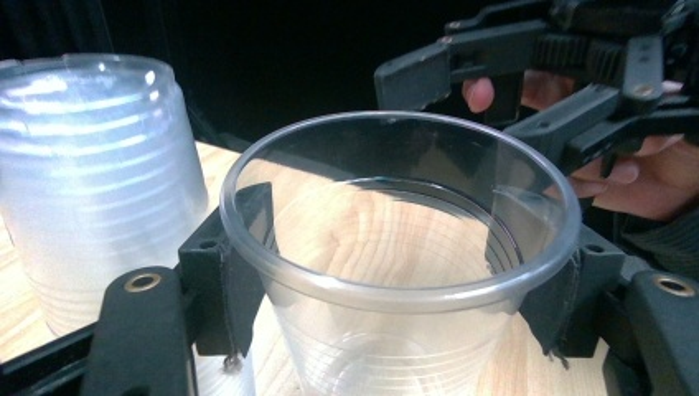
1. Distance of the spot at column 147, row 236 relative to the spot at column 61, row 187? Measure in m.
0.024 m
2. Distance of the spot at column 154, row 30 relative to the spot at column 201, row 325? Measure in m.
1.371 m
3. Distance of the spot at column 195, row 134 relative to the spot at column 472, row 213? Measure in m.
1.496 m
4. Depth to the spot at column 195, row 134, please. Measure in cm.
143.0 cm
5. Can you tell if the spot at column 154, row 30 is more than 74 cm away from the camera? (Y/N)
Y
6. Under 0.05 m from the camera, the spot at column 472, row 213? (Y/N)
N
